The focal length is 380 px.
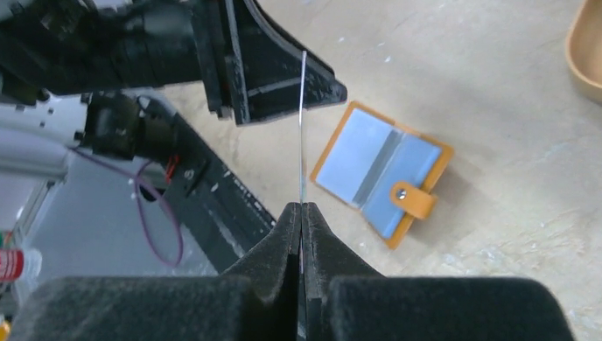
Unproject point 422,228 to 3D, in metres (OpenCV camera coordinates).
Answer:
(0.118, 0.056, 0.367)

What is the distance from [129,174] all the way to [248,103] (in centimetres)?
47.7

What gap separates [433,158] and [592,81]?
125 millimetres

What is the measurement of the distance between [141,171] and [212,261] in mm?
225

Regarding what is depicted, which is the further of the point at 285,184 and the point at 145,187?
the point at 145,187

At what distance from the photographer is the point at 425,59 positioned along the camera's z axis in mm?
390

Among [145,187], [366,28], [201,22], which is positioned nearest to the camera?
[201,22]

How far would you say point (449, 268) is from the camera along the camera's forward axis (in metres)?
0.349

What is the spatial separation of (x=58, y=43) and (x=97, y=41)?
34mm

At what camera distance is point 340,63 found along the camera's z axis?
0.451m

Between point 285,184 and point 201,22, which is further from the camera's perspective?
point 285,184

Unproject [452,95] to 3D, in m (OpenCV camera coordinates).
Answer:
(0.148, -0.073, 0.368)

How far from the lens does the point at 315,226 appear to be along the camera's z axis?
111 mm

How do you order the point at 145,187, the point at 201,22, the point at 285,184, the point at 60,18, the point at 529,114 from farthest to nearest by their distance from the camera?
the point at 145,187 → the point at 285,184 → the point at 529,114 → the point at 201,22 → the point at 60,18

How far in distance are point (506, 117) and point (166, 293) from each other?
367 mm

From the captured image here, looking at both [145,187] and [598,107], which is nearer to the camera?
[598,107]

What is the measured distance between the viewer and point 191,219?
554 millimetres

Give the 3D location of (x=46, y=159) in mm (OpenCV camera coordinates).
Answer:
(-520, -22, 776)

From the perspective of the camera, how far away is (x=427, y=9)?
39.8 centimetres

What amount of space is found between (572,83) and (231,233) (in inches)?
15.97

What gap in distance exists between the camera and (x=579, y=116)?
1.001 ft

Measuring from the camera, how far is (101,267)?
2.226 feet

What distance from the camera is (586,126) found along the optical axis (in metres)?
0.302
